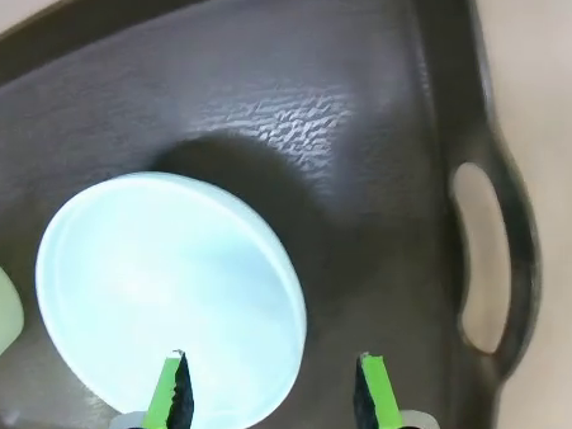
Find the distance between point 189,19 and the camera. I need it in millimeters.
Point 189,19 sits 182 mm from the camera.
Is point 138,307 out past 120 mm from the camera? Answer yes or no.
Yes
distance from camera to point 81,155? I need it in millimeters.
From where the picture was taken, point 81,155 is about 223 mm away.
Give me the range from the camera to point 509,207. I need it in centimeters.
The distance between the lens and point 509,207 is 17.4 cm.
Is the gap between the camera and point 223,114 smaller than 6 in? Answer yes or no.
No
